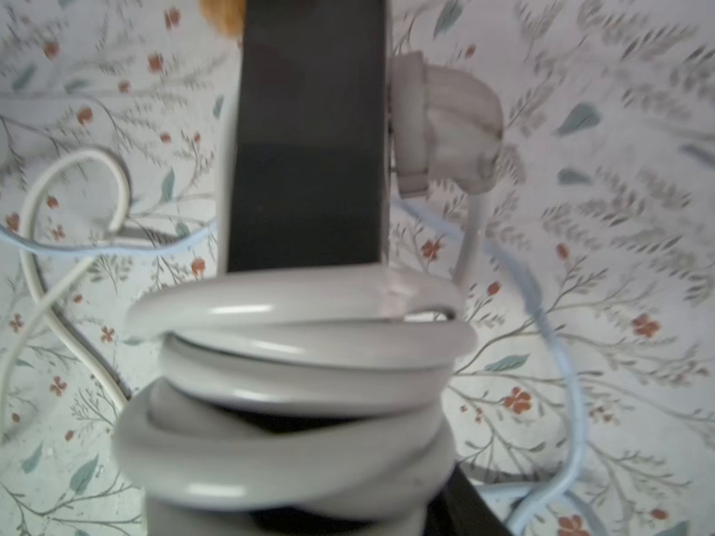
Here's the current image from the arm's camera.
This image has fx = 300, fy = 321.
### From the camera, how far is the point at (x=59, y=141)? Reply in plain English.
23.7 centimeters, roughly.

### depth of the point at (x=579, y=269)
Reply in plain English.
Its depth is about 21.5 centimeters.

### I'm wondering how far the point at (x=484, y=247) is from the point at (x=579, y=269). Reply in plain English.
Roughly 6.2 centimeters.

